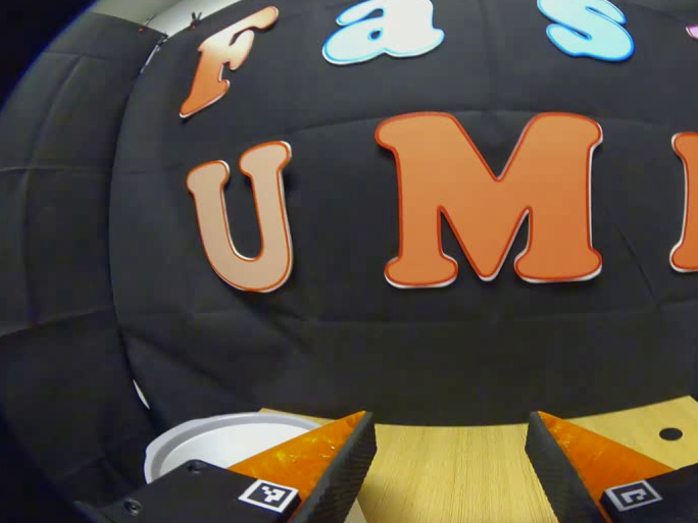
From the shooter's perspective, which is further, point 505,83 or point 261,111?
point 261,111

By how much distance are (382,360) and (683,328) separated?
377 millimetres

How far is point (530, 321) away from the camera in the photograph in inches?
11.58

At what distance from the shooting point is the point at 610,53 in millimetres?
199

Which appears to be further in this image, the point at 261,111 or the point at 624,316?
the point at 261,111

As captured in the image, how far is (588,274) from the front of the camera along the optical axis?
0.865 feet

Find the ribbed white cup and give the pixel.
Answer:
(225, 437)

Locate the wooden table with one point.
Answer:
[458, 487]

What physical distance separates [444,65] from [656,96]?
242mm

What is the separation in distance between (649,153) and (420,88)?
255mm

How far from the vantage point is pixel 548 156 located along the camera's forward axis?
25.5 centimetres

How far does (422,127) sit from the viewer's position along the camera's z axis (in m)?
0.287

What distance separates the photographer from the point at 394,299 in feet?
1.125

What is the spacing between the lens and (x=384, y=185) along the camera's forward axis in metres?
0.319

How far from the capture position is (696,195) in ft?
0.634

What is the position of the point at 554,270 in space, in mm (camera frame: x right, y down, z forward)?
(203, 10, 278)

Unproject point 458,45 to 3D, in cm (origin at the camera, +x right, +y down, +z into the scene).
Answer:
(9.3, -26.3, 26.1)

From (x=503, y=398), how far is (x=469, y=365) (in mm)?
72
